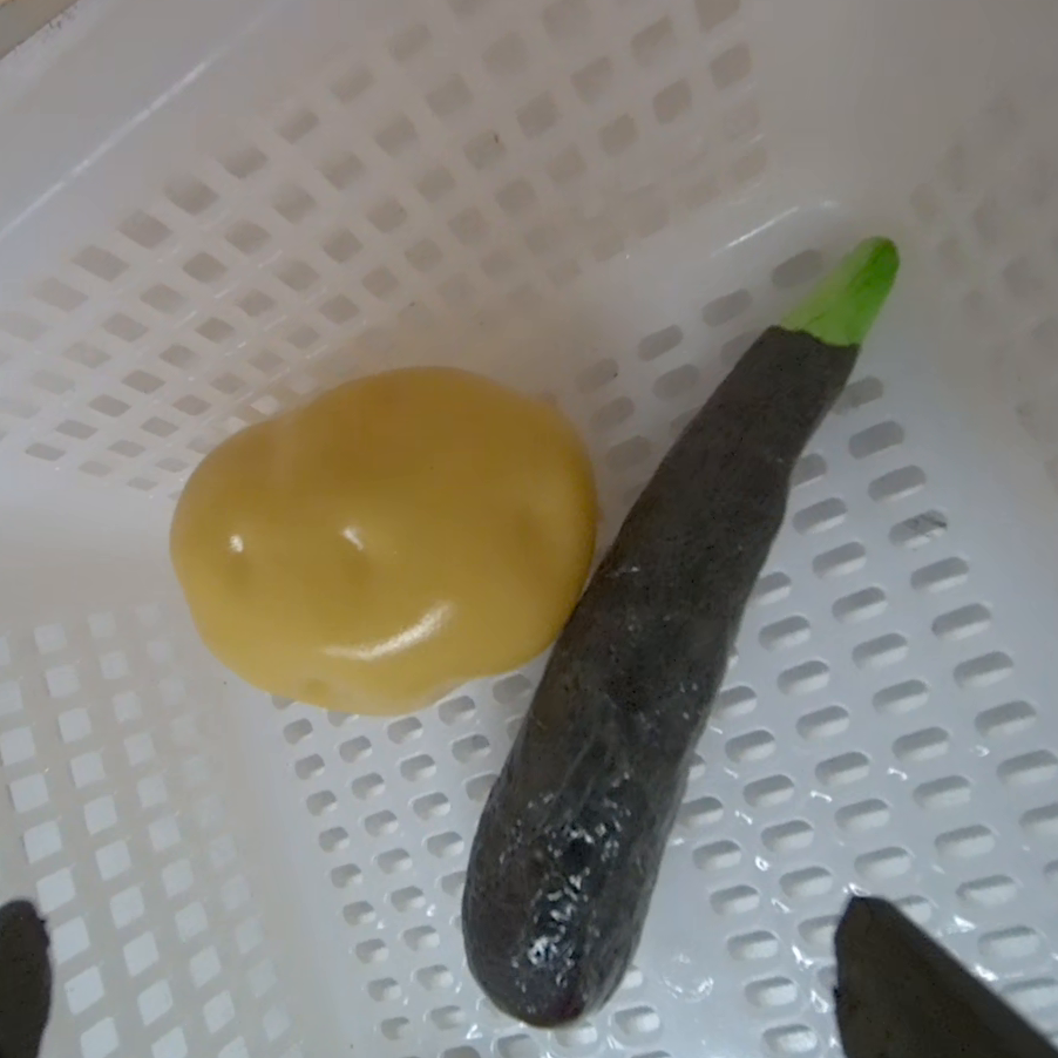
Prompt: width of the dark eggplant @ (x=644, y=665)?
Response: 2.9 cm

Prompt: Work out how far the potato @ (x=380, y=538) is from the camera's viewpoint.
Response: 15.1 cm

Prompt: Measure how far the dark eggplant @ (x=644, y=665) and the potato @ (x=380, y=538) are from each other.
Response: 5.5 cm

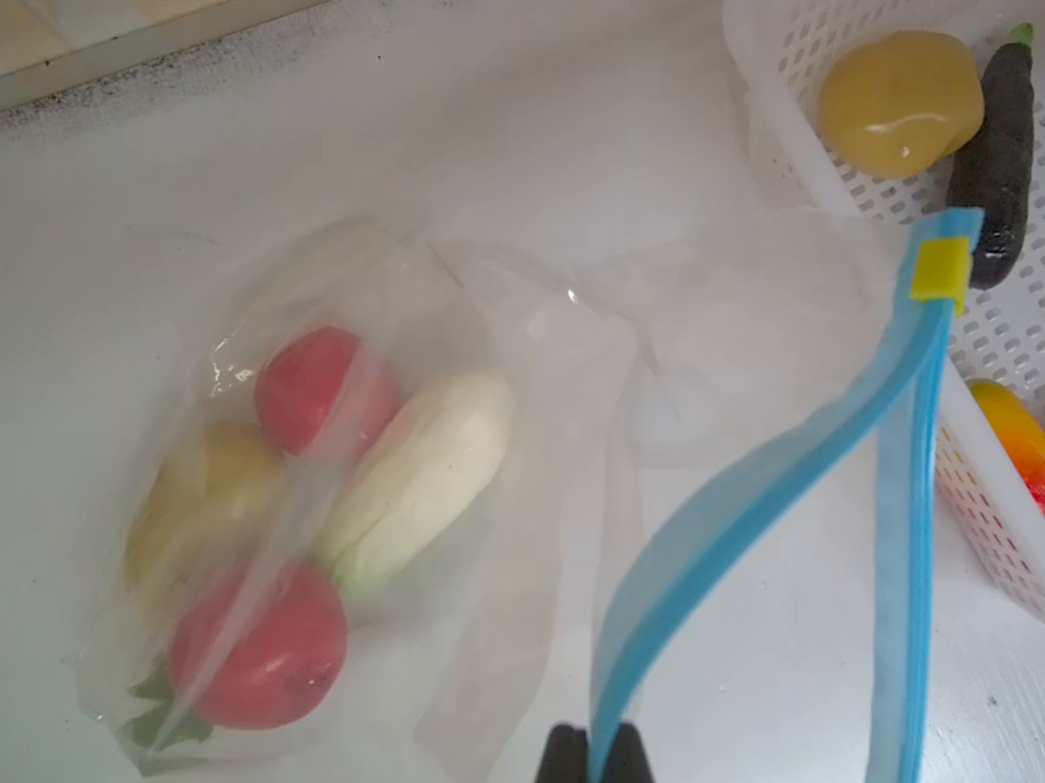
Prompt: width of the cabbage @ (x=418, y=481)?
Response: 4.9 cm

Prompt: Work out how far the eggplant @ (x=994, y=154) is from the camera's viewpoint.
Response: 33.6 cm

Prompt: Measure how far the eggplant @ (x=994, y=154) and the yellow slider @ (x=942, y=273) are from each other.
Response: 26.9 cm

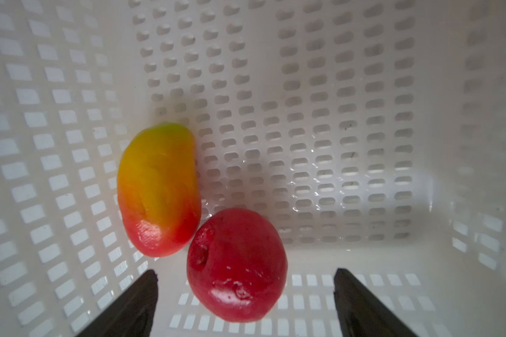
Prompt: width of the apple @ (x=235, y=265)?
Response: 5.9 cm

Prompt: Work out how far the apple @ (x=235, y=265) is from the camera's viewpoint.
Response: 10.8 cm

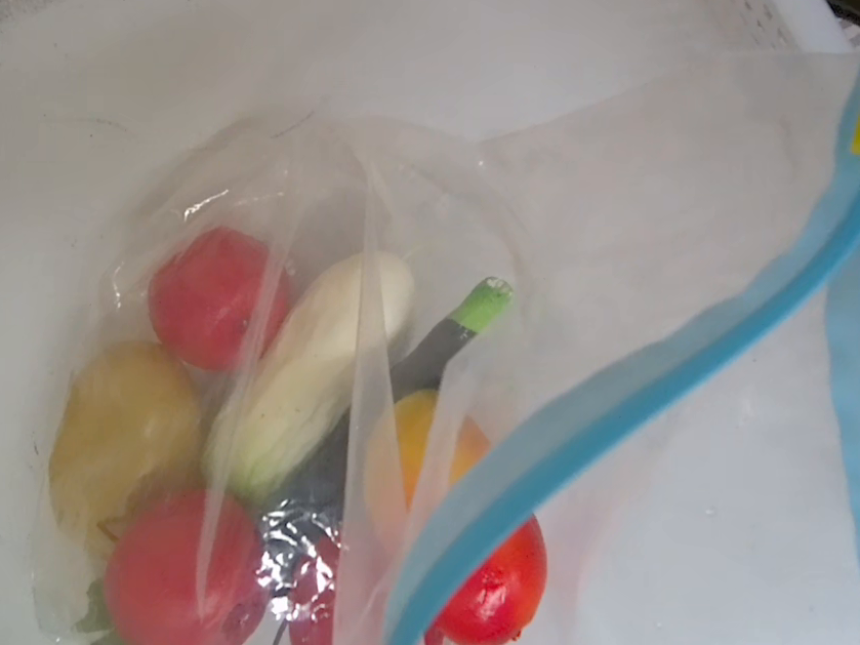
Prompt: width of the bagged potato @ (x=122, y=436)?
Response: 8.2 cm

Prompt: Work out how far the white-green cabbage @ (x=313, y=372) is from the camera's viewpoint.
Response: 27.8 cm

